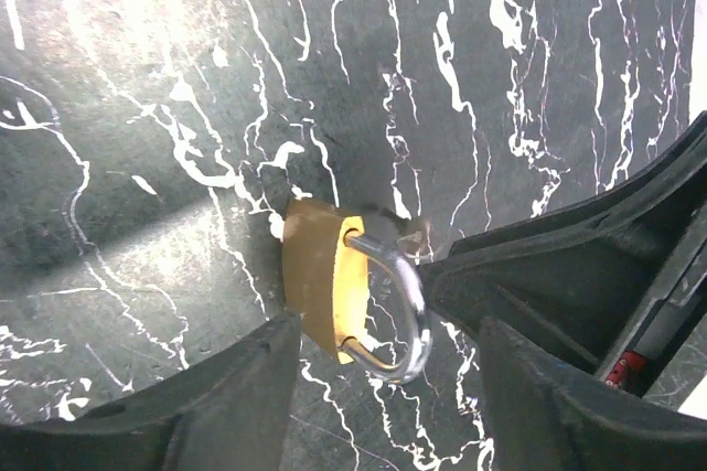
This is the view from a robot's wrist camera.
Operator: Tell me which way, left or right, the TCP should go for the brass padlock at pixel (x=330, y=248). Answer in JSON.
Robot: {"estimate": "left"}
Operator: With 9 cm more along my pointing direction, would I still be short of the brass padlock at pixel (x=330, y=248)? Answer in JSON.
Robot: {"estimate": false}
